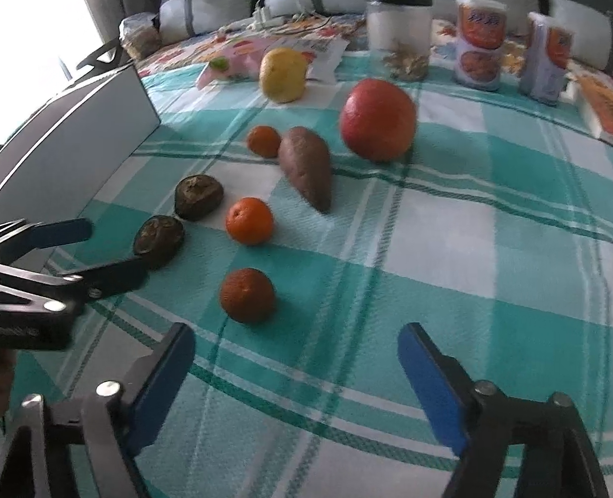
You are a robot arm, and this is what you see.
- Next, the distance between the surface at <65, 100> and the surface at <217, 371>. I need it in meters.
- Around 0.522 m.
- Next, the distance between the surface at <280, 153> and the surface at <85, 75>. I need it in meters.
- Around 1.617 m.
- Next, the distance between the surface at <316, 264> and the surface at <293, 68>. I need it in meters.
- Around 0.226 m.
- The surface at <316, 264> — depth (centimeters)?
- Around 18.6 cm.
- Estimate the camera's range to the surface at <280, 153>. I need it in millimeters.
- Around 221 mm.
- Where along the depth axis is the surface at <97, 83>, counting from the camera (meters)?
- Around 0.296 m.
